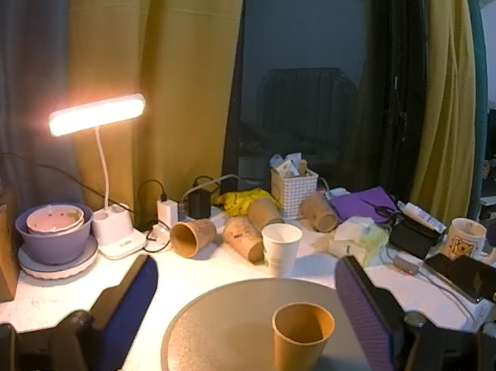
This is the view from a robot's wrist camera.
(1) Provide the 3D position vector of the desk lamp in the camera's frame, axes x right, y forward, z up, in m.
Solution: -0.264, 0.561, -0.111
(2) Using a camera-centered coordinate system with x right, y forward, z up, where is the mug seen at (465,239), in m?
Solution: 0.463, 0.470, -0.111
